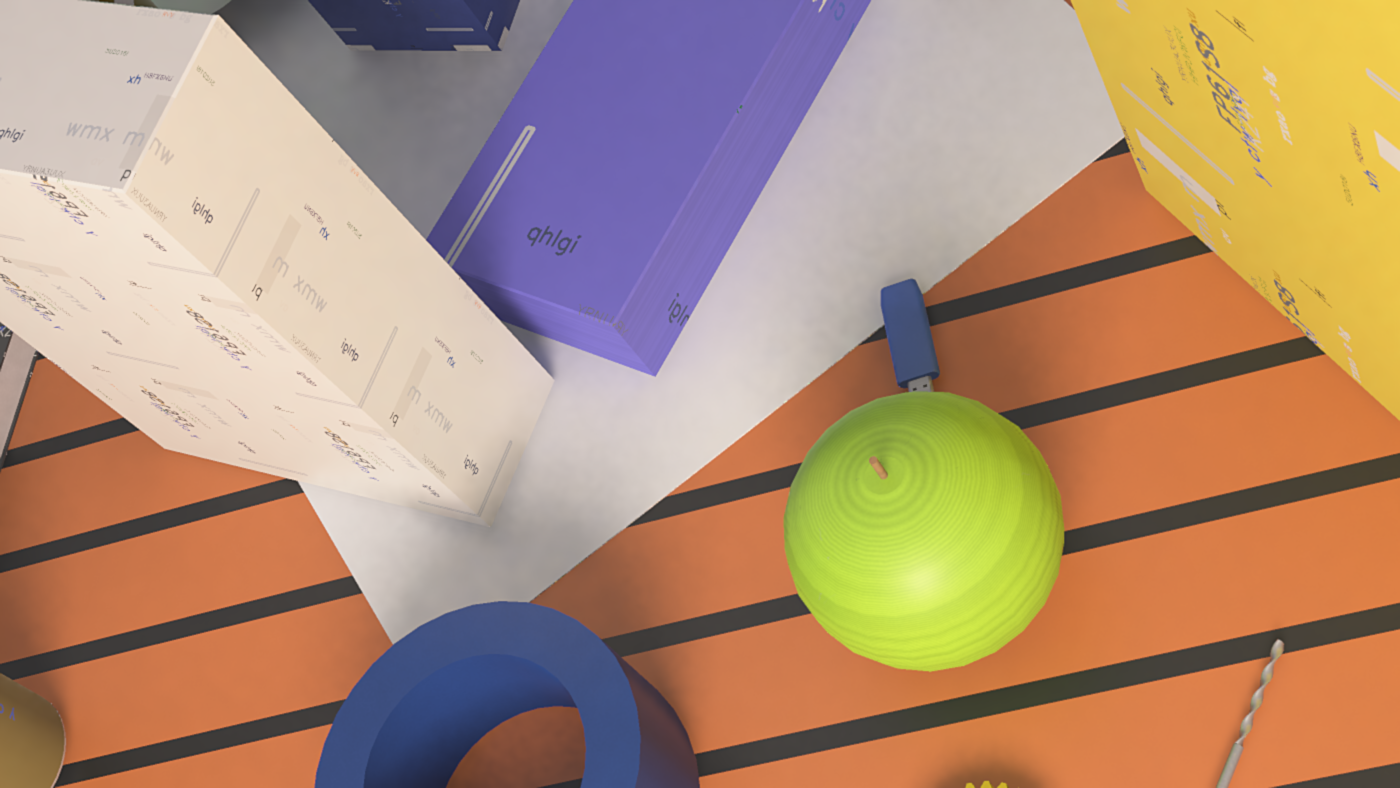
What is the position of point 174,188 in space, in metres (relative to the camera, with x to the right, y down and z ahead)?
(-0.145, -0.057, 0.619)

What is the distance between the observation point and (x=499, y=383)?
0.772 metres

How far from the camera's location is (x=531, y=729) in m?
0.740

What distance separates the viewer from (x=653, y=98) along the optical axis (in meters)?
0.796

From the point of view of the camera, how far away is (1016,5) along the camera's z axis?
0.802m

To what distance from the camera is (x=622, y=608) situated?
748 millimetres

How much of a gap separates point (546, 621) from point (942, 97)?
0.242 m

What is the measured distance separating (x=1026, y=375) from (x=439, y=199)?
0.839ft

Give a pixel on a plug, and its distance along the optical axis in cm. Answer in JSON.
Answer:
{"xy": [909, 336], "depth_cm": 74.8}

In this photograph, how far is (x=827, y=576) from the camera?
0.649m

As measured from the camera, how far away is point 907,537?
0.635m

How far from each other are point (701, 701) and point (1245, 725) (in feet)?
0.569

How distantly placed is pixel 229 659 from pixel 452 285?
16.8 centimetres

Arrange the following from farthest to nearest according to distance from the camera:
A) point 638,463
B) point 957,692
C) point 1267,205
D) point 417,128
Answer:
1. point 417,128
2. point 638,463
3. point 957,692
4. point 1267,205

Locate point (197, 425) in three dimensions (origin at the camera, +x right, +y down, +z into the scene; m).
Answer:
(-0.181, 0.011, 0.805)

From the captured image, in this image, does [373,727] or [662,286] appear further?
[662,286]

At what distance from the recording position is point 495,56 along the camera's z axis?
888 mm

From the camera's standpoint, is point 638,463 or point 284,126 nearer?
point 284,126
